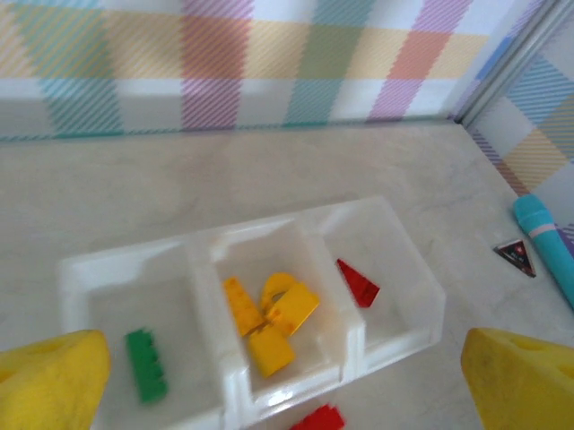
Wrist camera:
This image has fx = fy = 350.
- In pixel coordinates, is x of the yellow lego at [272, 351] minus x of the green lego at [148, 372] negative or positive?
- positive
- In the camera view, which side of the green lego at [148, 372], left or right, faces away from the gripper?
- left
